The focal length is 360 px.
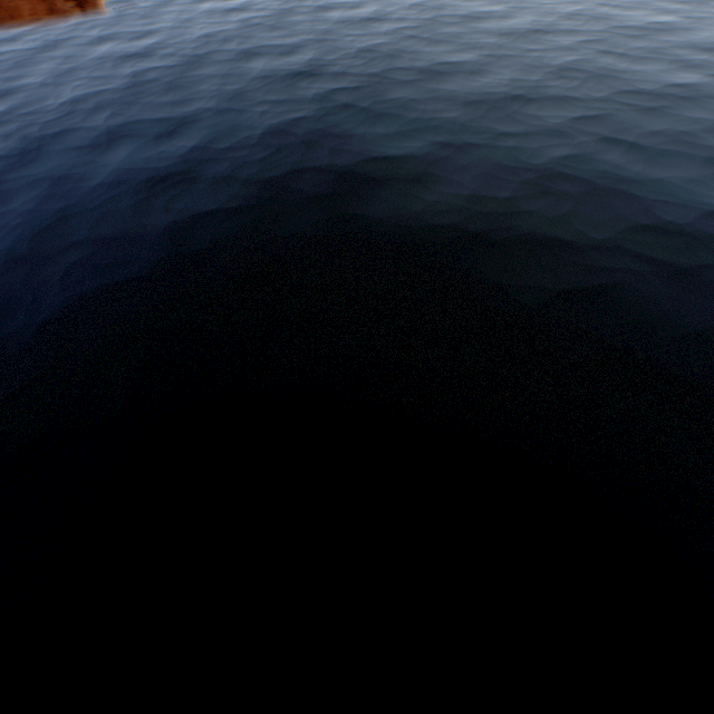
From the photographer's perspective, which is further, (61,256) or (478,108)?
(478,108)

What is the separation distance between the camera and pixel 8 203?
22.3 meters

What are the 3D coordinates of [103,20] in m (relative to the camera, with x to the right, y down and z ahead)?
(-33.90, -44.93, 47.69)

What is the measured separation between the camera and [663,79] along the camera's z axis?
31484mm

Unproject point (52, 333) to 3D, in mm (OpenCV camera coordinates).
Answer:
(-13625, -1075, 16000)

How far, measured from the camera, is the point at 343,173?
23.4 meters

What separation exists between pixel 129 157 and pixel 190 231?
435 inches

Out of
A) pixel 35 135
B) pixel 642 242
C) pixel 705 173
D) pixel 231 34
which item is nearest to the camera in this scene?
pixel 642 242

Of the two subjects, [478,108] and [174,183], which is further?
[478,108]

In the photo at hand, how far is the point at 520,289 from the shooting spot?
16.9m

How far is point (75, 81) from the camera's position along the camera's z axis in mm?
34531

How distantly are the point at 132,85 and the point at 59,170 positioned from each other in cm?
1554

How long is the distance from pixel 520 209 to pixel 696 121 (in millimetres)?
19372

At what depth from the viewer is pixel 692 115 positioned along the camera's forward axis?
89.6ft

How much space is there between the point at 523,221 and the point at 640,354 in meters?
9.48

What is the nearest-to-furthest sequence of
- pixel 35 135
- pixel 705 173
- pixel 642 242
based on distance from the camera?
pixel 642 242
pixel 705 173
pixel 35 135

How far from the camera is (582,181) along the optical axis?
2223cm

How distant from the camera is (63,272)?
18.4 m

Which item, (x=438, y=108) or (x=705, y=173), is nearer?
(x=705, y=173)

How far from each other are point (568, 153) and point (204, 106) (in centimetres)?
2900

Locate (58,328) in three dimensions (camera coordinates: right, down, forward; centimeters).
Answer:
(-1349, -129, 1614)

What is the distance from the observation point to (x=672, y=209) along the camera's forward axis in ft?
66.7

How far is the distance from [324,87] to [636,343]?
108 feet
